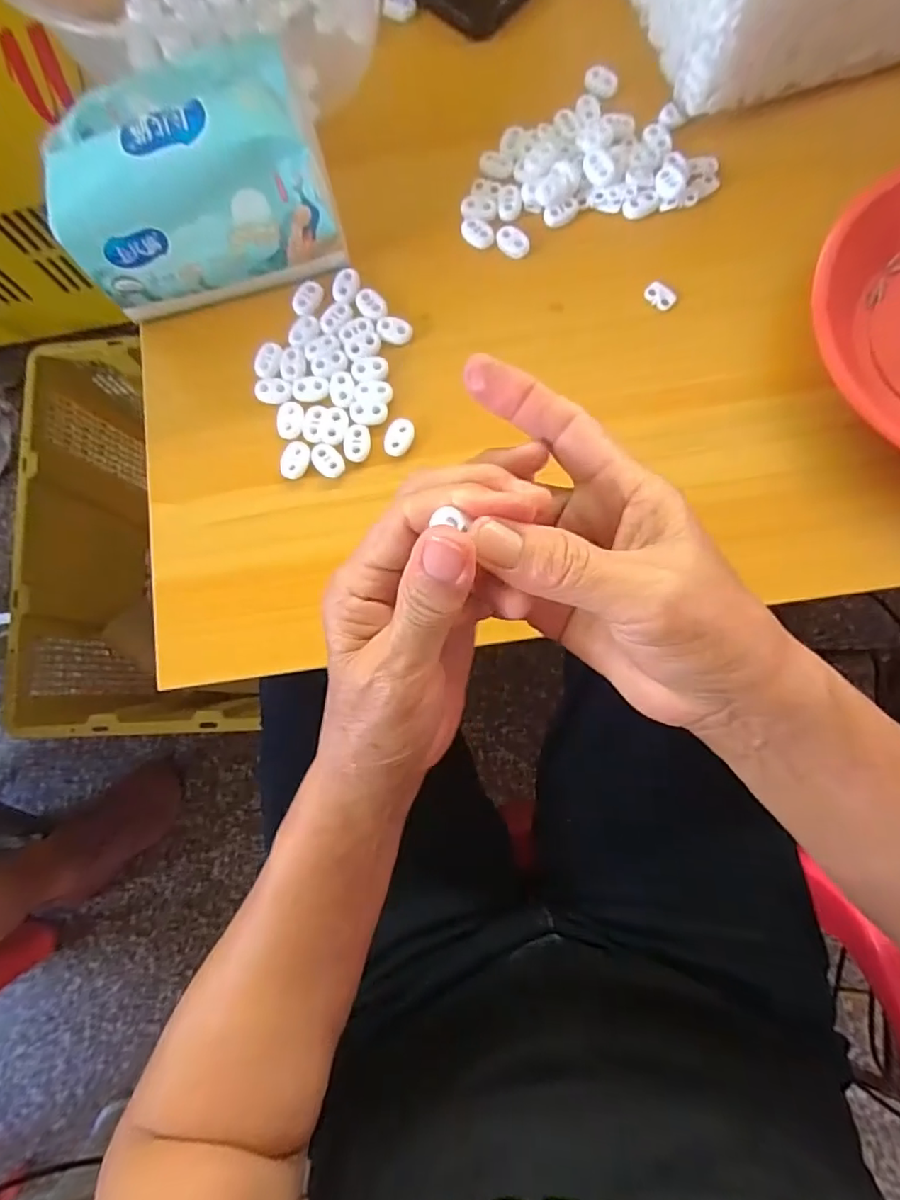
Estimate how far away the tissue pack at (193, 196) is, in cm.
31.1
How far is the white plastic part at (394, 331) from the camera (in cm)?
33.8
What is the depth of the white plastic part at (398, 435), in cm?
32.8
